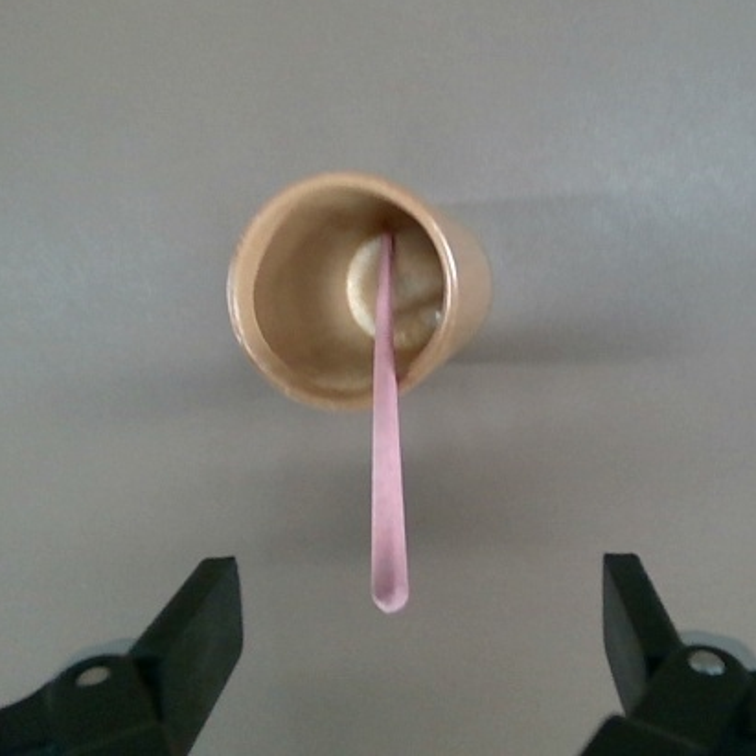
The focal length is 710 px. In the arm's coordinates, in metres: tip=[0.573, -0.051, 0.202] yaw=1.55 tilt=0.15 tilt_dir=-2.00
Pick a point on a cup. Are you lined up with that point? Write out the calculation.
Cup: pixel (302, 278)
Spot straight below the gripper: (500, 410)
Gap right in the picture: about -0.081 m
Gap up in the picture: about 0.069 m
Picture right, in the arm's axes = (cos(yaw), sin(yaw)) = (cos(1.55), sin(1.55)) = (0.021, 1.000)
Picture up, in the arm's axes = (-sin(yaw), cos(yaw)) = (-1.000, 0.021)
Move = gap right * picture right + gap up * picture up = -0.081 * (0.021, 1.000) + 0.069 * (-1.000, 0.021) = (-0.071, -0.080) m
Goal = tip + move = (0.573, -0.051) + (-0.071, -0.080) = (0.502, -0.131) m
Distance to move = sqrt((-0.071)^2 + (-0.080)^2) = 0.107 m
Lined up (within 0.02 m)? 0.107 >= 0.02, so no
